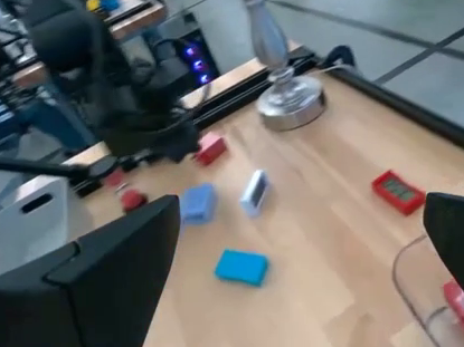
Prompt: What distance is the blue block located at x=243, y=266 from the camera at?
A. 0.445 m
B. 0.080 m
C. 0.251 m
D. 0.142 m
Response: A

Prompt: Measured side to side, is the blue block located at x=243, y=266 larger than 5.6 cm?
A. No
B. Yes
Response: A

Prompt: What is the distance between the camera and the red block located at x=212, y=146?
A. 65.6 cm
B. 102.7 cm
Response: A

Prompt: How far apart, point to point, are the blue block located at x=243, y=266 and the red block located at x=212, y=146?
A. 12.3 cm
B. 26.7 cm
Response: B

